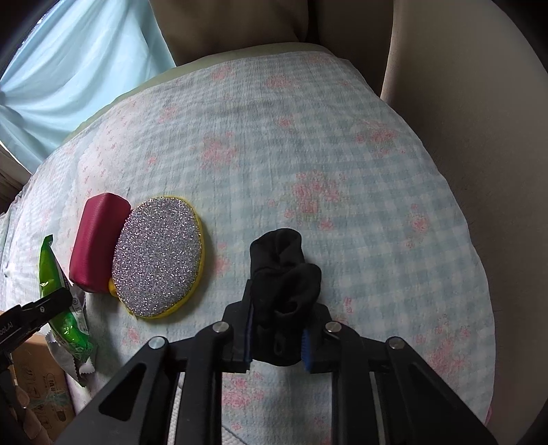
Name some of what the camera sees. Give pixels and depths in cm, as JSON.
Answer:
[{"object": "black sock", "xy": [284, 287], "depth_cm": 9.9}]

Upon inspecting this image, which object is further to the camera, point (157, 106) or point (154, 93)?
point (154, 93)

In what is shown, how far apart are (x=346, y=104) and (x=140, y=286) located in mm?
288

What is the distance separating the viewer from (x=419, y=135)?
350 mm

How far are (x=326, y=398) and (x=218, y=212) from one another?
171 mm

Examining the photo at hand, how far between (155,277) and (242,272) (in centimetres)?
7.0

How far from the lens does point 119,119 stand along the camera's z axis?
295 millimetres

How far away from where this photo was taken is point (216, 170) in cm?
19.5

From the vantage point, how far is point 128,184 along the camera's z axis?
0.706 feet

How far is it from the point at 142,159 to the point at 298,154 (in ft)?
0.67

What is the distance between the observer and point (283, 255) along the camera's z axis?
0.399 feet

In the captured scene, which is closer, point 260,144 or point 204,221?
point 204,221

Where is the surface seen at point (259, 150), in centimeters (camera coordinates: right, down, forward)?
(-1.5, -8.2, 19.6)

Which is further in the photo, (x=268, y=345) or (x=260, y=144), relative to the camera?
(x=260, y=144)

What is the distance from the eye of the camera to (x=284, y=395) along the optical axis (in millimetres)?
115

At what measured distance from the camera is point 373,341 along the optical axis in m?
0.07

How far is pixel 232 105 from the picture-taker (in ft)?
0.77

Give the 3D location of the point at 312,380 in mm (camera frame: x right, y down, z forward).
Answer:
(26, 100, 117)
